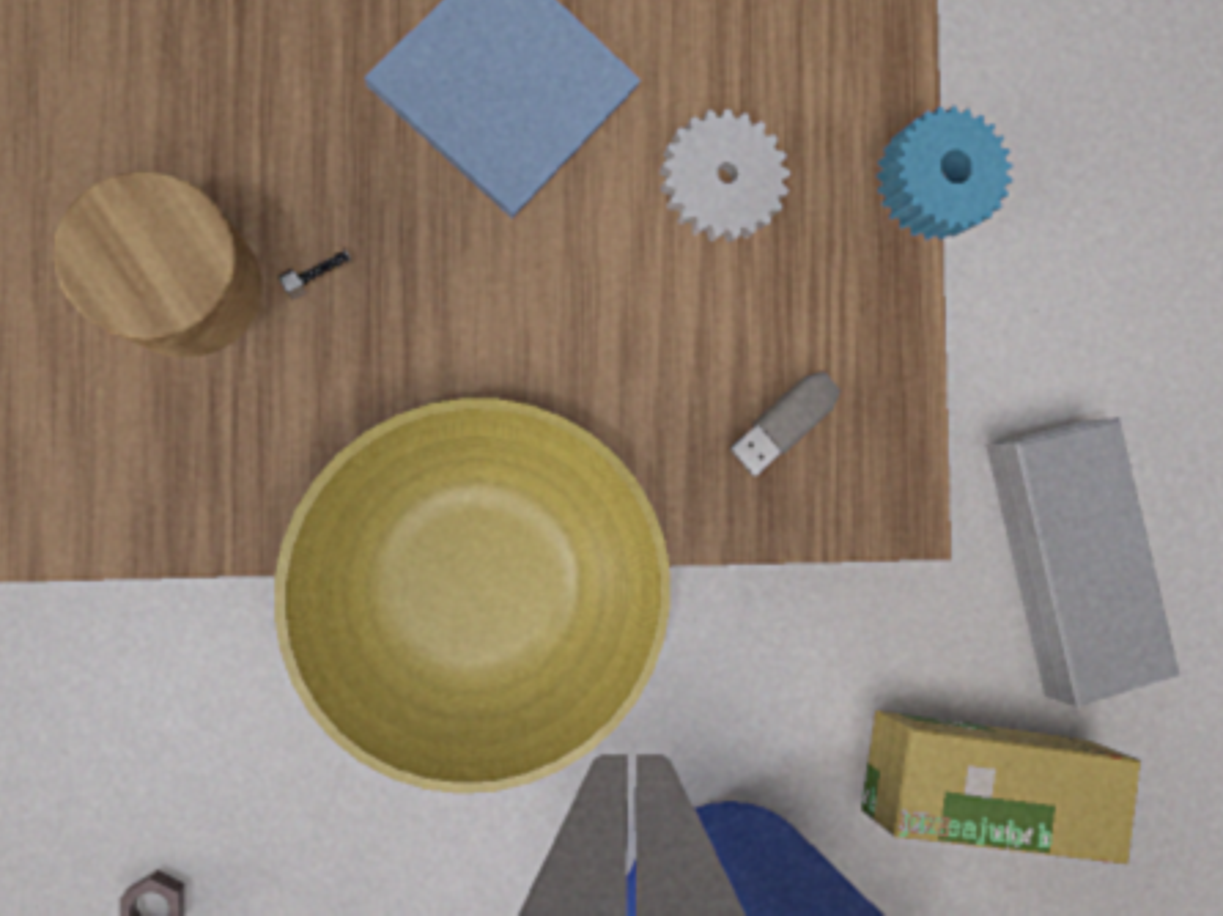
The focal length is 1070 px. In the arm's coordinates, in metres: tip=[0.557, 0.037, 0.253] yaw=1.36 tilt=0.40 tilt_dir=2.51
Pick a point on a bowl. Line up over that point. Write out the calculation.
Bowl: pixel (473, 596)
Going straight down, the gripper lands at: (495, 563)
Offset right in the image ~ -0.006 m
Offset up in the image ~ -0.009 m
Image right, in the arm's axes = (cos(yaw), sin(yaw)) = (cos(1.36), sin(1.36)) = (0.209, 0.978)
Image up, in the arm's axes = (-sin(yaw), cos(yaw)) = (-0.978, 0.209)
Move = offset right * image right + offset up * image up = -0.006 * (0.209, 0.978) + (-0.009) * (-0.978, 0.209) = (0.008, -0.008) m
Target = tip + move = (0.557, 0.037) + (0.008, -0.008) = (0.565, 0.029) m
Distance to move = sqrt(0.008**2 + (-0.008)**2) = 0.011 m
Lined up to begin with (within 0.02 m)? 0.011 < 0.02, so yes
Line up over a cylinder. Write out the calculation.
Cylinder: pixel (157, 264)
Going straight down, the gripper lands at: (495, 563)
Offset right in the image ~ -0.091 m
Offset up in the image ~ 0.083 m
Image right, in the arm's axes = (cos(yaw), sin(yaw)) = (cos(1.36), sin(1.36)) = (0.209, 0.978)
Image up, in the arm's axes = (-sin(yaw), cos(yaw)) = (-0.978, 0.209)
Move = offset right * image right + offset up * image up = -0.091 * (0.209, 0.978) + 0.083 * (-0.978, 0.209) = (-0.100, -0.072) m
Target = tip + move = (0.557, 0.037) + (-0.100, -0.072) = (0.457, -0.035) m
Distance to move = sqrt((-0.100)**2 + (-0.072)**2) = 0.123 m
Lined up to begin with (within 0.02 m)? 0.123 >= 0.02, so no
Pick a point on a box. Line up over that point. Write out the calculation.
Box: pixel (999, 788)
Going straight down, the gripper lands at: (495, 563)
Offset right in the image ~ 0.158 m
Offset up in the image ~ -0.070 m
Image right, in the arm's axes = (cos(yaw), sin(yaw)) = (cos(1.36), sin(1.36)) = (0.209, 0.978)
Image up, in the arm's axes = (-sin(yaw), cos(yaw)) = (-0.978, 0.209)
Move = offset right * image right + offset up * image up = 0.158 * (0.209, 0.978) + (-0.070) * (-0.978, 0.209) = (0.101, 0.140) m
Target = tip + move = (0.557, 0.037) + (0.101, 0.140) = (0.658, 0.177) m
Distance to move = sqrt(0.101**2 + 0.140**2) = 0.173 m
Lined up to begin with (within 0.02 m)? 0.173 >= 0.02, so no
